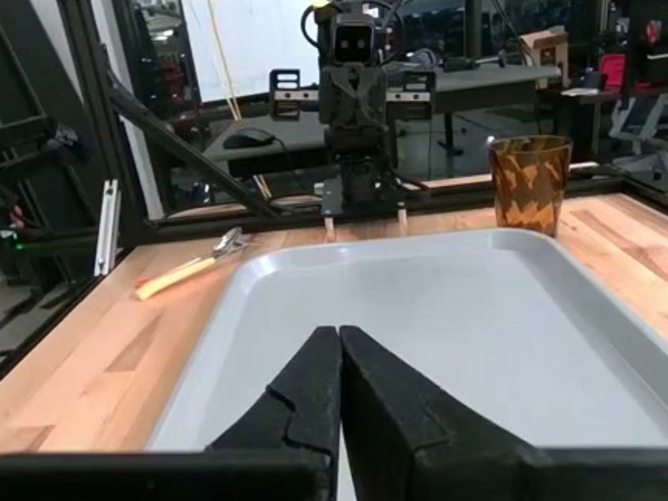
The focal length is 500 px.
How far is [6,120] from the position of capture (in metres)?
2.440

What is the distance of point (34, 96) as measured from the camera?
8.632 feet

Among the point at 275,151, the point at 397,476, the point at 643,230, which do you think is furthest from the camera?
the point at 275,151

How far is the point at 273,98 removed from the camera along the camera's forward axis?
0.569 meters

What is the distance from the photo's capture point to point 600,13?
313.9cm

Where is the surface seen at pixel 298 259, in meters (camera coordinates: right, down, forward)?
(-0.044, 0.011, 0.604)

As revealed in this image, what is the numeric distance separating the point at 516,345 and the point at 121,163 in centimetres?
58.1

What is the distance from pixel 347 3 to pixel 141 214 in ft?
1.381

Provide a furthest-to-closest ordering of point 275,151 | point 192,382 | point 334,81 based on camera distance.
1. point 275,151
2. point 334,81
3. point 192,382

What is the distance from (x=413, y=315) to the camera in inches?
18.63

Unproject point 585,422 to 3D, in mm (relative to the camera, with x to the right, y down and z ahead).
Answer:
(158, 109, 325)

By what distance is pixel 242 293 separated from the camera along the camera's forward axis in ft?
1.773

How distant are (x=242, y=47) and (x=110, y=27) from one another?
0.971 meters

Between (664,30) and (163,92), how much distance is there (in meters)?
2.861

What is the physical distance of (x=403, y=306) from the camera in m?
0.490

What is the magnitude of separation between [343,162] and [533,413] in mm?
478

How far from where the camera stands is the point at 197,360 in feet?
1.322

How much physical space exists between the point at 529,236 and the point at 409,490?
1.730ft

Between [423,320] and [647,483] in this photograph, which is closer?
[647,483]

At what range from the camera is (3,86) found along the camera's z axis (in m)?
2.451

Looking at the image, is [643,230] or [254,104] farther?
[254,104]

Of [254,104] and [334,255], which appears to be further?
[254,104]

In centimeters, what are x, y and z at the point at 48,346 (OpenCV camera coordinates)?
(-29.1, 9.8, 48.8)
